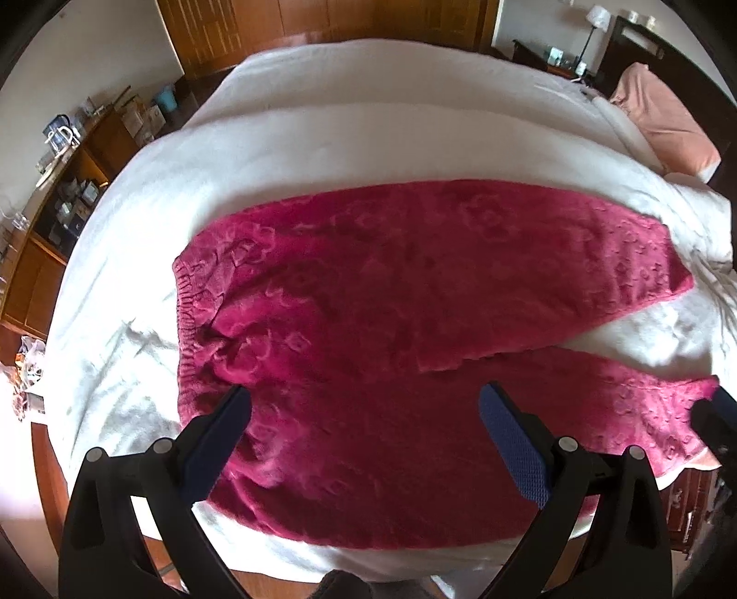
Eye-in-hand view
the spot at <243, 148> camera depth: 401 mm.
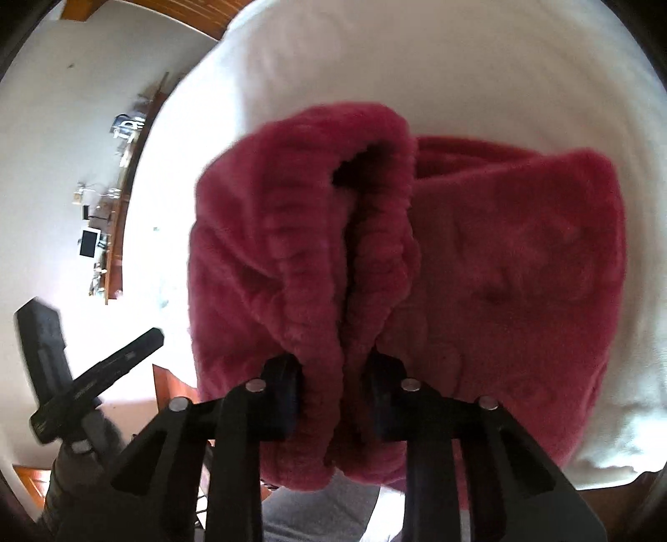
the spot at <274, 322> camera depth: 92 mm.
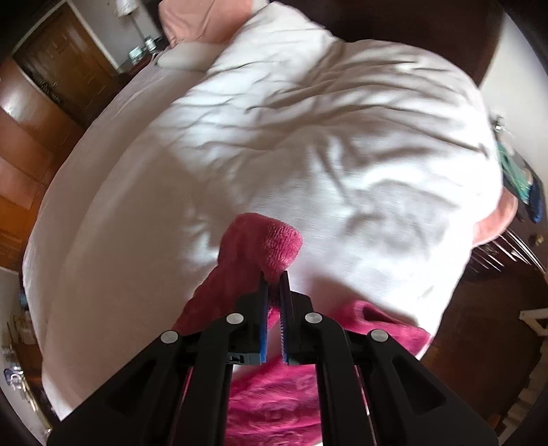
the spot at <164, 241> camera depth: 343 mm.
